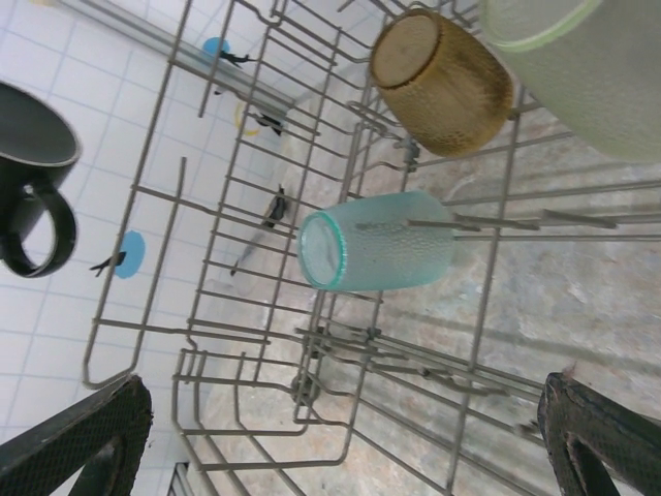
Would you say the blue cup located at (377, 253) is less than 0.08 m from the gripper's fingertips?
no
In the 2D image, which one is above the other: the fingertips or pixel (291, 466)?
the fingertips
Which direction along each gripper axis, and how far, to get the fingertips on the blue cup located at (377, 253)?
0.024 m to the right, then 0.048 m down, then 0.170 m forward
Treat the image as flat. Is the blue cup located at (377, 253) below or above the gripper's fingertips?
above
